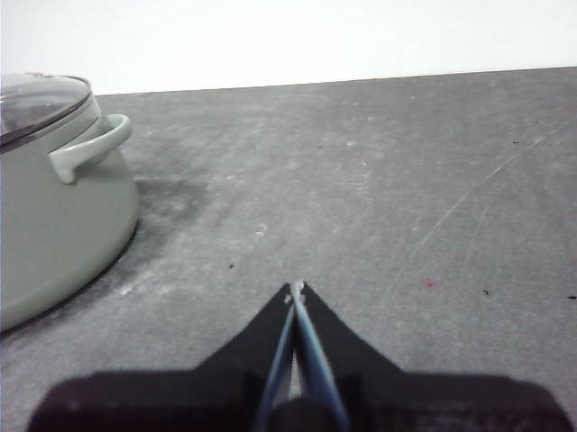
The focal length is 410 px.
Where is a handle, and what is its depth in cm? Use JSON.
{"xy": [67, 157], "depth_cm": 27.7}
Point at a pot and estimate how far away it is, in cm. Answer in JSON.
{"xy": [68, 188], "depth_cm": 29.1}
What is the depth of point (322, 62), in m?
0.75
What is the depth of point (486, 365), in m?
0.24
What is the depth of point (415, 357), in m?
0.25
